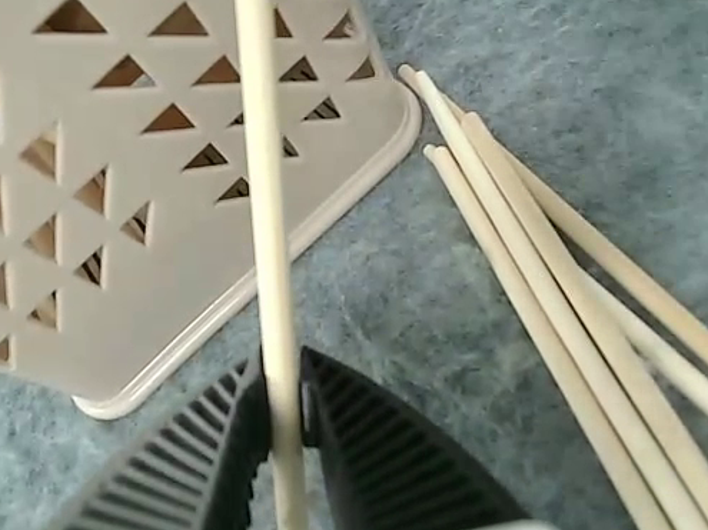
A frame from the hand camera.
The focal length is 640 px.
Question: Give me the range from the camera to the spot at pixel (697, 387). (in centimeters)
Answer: 14.4 cm

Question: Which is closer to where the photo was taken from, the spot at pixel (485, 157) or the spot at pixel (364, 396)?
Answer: the spot at pixel (364, 396)

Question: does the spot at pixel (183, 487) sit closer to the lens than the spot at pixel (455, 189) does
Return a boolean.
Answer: true

